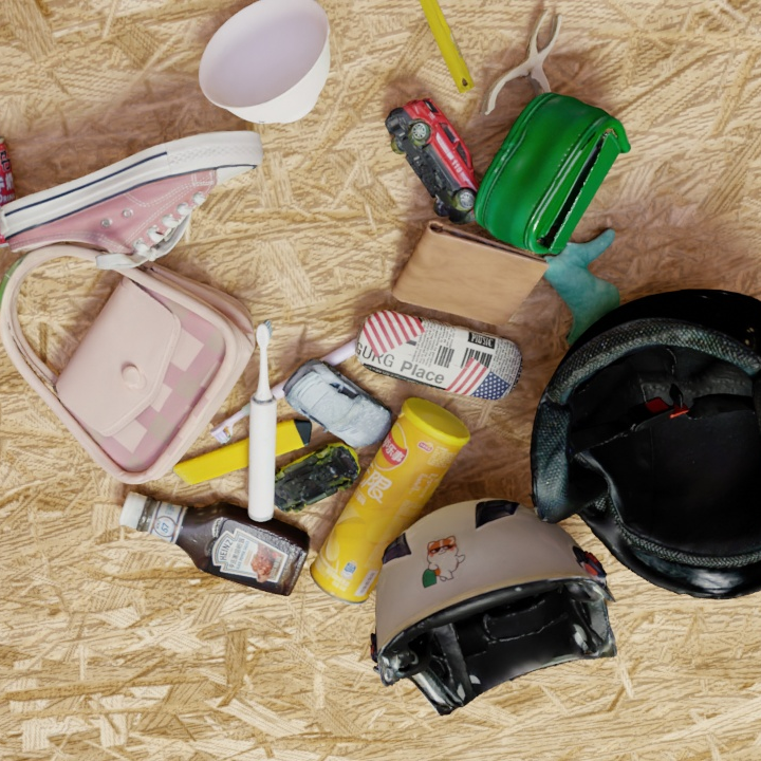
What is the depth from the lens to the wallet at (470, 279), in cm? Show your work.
Edge pixels: (409, 256), (527, 297)
Actual size across the line of sight: about 11.3 cm
Apparent size = sqrt((527 - 409)^2 + (297 - 256)^2) = 125 px
Focal length: about 970 px
Distance = focal length * actual size / apparent size = 970 * 11.3 / 125 = 87.7 cm
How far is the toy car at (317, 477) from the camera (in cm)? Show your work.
Edge pixels: (274, 496), (357, 457)
Actual size across the line of sight: about 9.3 cm
Apparent size = sqrt((357 - 274)^2 + (496 - 457)^2) = 92 px
Distance = focal length * actual size / apparent size = 970 * 9.3 / 92 = 98.1 cm
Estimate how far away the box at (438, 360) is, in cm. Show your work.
Edge pixels: (358, 335), (518, 376)
Actual size across the line of sight: about 15.8 cm
Apparent size = sqrt((518 - 358)^2 + (376 - 335)^2) = 165 px
Distance = focal length * actual size / apparent size = 970 * 15.8 / 165 = 92.9 cm
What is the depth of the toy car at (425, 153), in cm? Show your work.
Edge pixels: (397, 107), (472, 221)
Actual size across the line of sight: about 12.0 cm
Apparent size = sqrt((472 - 397)^2 + (221 - 107)^2) = 136 px
Distance = focal length * actual size / apparent size = 970 * 12.0 / 136 = 85.6 cm
